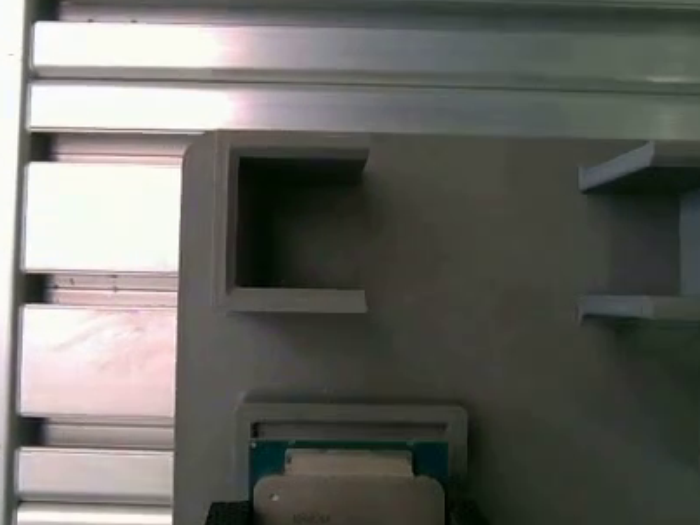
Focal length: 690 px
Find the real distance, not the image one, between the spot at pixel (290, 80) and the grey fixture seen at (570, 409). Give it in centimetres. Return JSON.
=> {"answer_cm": 11.9}
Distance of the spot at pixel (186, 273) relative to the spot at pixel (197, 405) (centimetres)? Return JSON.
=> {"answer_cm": 3.5}
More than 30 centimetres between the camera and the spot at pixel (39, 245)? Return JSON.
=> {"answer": false}
